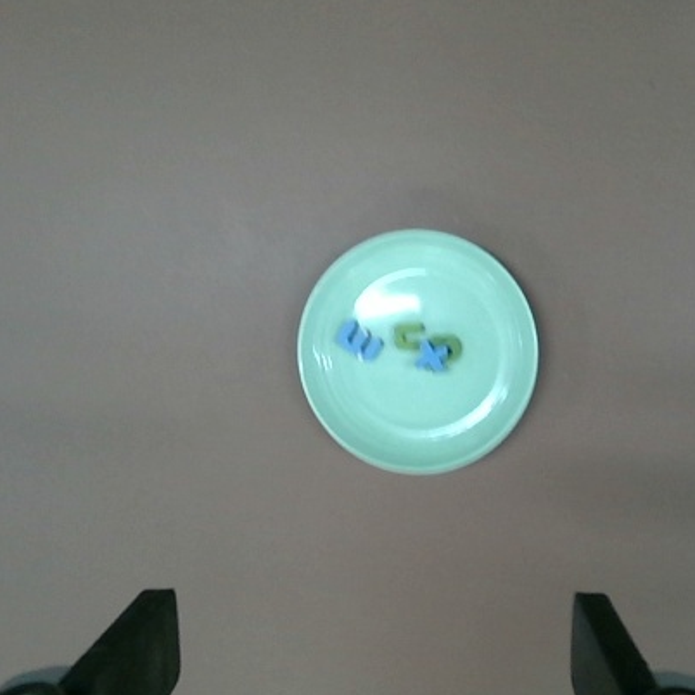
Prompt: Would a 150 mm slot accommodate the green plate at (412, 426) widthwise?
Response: no

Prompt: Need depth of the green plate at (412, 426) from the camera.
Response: 583 mm

